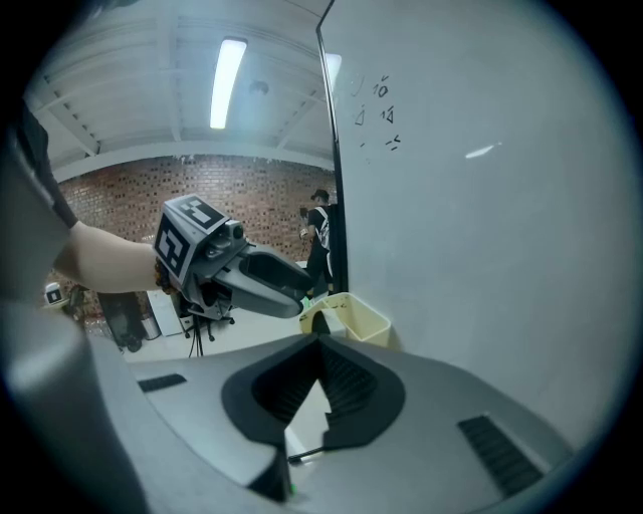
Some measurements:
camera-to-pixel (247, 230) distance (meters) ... 2.27
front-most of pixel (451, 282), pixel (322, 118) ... pixel (451, 282)
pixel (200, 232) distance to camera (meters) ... 0.13
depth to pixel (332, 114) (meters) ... 0.23
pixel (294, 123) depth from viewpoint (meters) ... 1.87
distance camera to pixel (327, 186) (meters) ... 3.18
